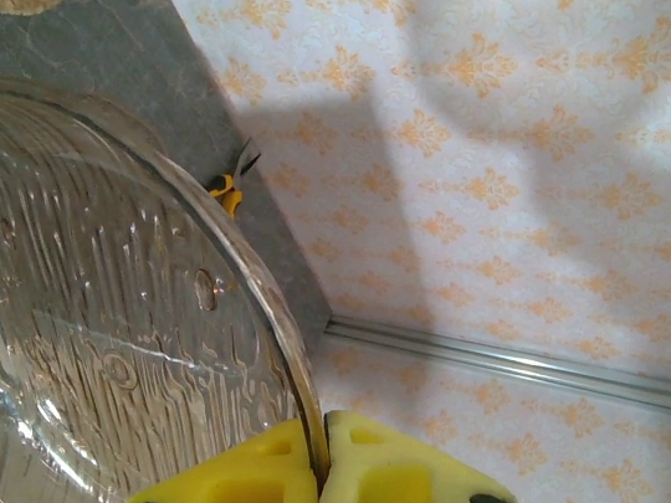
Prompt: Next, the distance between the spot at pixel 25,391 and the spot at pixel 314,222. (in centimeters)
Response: 54.8

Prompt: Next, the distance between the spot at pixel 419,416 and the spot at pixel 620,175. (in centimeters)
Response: 46.9

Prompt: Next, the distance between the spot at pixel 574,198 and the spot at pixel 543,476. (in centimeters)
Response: 40.2

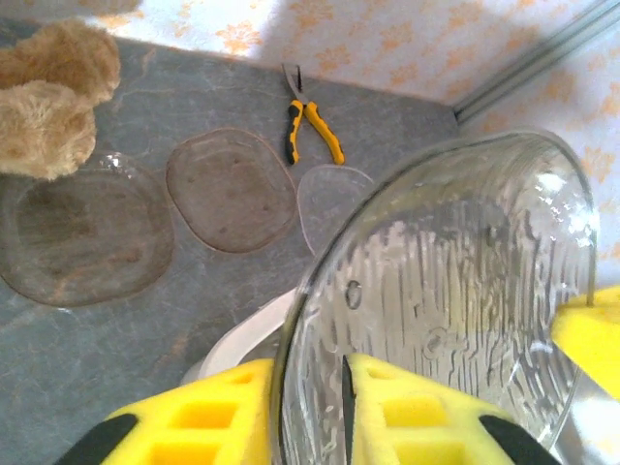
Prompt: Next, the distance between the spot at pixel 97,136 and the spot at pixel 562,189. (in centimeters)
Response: 39.6

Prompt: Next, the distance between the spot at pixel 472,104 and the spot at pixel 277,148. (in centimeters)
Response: 45.6

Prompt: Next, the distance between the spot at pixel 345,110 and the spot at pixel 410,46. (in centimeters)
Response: 13.2

